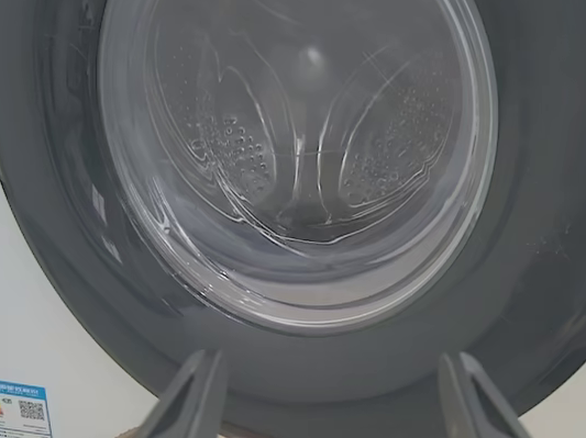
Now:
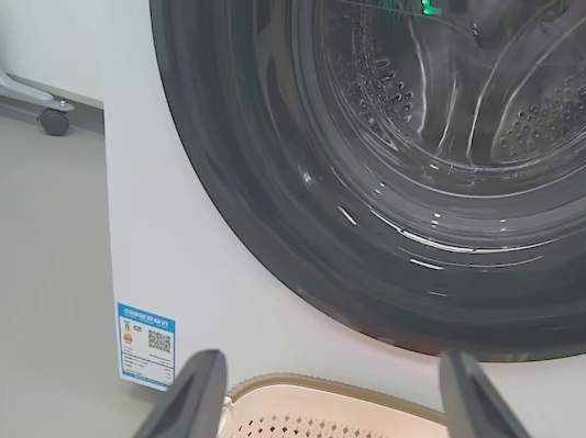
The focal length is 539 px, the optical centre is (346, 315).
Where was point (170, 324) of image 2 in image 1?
[40, 391]
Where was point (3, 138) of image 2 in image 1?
out of view
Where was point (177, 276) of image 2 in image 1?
[42, 344]
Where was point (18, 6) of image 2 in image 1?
out of view
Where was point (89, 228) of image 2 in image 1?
out of view
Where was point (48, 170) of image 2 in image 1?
out of view
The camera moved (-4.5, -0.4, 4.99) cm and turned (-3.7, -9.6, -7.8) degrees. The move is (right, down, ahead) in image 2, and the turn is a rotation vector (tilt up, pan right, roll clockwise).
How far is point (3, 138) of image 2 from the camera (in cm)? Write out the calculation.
Same point in image 1: out of view, so can't triangulate
Estimated depth ≈ 92.3 cm
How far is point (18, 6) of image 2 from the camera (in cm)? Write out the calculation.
Same point in image 1: out of view, so can't triangulate
Estimated depth ≈ 99.2 cm
